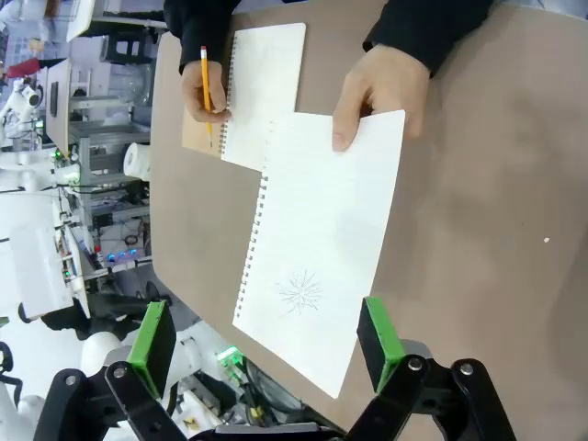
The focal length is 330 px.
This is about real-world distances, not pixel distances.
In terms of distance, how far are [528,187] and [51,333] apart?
3.566m

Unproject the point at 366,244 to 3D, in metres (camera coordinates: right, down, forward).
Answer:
(0.050, 0.011, 0.229)

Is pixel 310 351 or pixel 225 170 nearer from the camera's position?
pixel 310 351

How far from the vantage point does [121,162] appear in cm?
203.3

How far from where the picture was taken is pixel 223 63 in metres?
0.484

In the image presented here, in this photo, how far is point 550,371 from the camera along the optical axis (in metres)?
0.247

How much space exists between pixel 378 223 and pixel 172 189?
1.809 ft

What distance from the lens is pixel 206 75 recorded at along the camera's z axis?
432mm

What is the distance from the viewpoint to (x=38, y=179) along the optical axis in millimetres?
1601

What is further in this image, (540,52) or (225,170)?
(225,170)

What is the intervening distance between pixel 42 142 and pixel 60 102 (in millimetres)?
2530

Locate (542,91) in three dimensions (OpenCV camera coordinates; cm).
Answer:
(21.8, -12.1, 21.8)

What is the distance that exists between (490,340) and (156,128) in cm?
72.3

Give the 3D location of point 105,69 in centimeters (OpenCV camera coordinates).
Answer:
(-231.5, -194.8, 330.4)

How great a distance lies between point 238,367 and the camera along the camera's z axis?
81.2 cm

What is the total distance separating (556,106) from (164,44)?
2.322 ft

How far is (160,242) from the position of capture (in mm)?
755

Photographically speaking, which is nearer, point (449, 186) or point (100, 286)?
point (449, 186)

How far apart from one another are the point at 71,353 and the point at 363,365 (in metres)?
3.327

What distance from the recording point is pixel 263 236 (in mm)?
301

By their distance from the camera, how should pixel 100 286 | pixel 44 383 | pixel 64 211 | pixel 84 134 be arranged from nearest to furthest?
pixel 84 134 → pixel 64 211 → pixel 44 383 → pixel 100 286

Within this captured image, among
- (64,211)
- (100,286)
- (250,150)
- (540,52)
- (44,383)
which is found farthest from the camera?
(100,286)

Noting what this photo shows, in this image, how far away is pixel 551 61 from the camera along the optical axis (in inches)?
8.02
